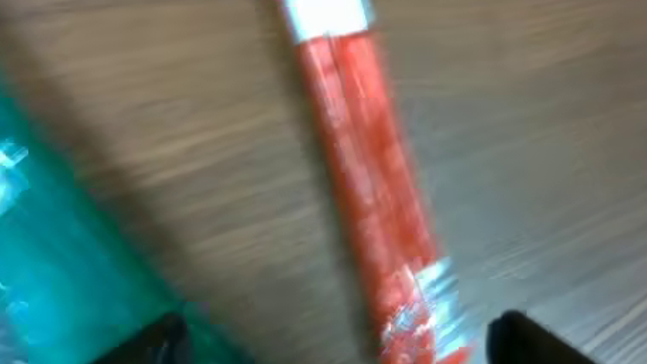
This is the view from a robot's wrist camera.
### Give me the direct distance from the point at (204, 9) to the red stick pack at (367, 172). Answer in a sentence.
That's roughly 0.074 m.

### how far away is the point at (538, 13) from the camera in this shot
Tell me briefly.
Roughly 0.205 m from the viewpoint.

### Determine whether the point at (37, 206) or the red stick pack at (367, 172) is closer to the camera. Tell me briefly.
The point at (37, 206), by the look of it.

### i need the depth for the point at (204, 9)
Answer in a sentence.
It's roughly 0.147 m from the lens.

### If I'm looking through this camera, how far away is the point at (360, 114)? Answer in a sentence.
Its depth is about 0.152 m.

